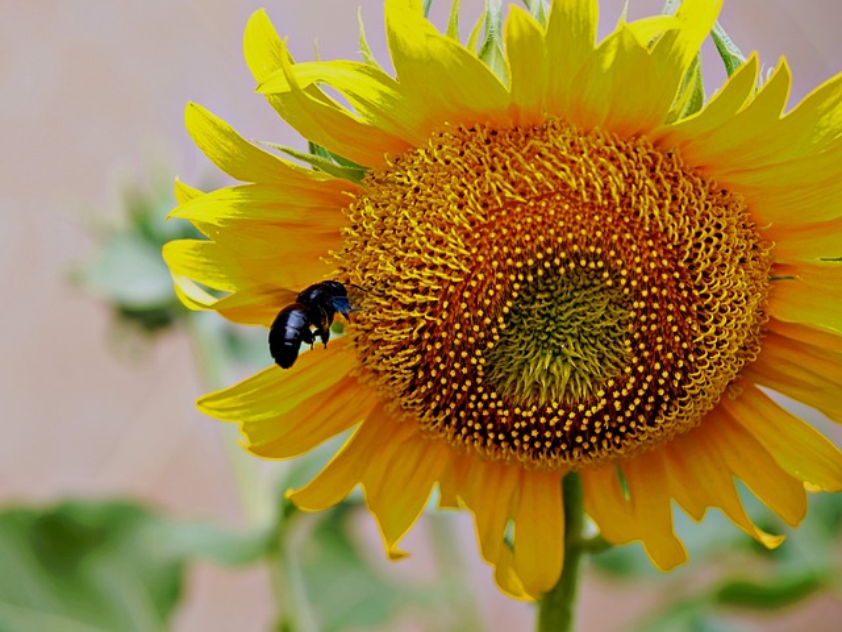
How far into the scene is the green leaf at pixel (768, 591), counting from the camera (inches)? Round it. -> Around 27 inches.
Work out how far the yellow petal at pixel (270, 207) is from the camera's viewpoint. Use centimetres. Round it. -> Looks like 52 centimetres.
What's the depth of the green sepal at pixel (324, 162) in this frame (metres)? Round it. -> 0.51 metres or so.
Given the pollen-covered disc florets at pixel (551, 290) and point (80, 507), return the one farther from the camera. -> point (80, 507)
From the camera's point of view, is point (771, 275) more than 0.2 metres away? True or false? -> true
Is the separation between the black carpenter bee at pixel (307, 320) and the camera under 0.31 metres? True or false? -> false
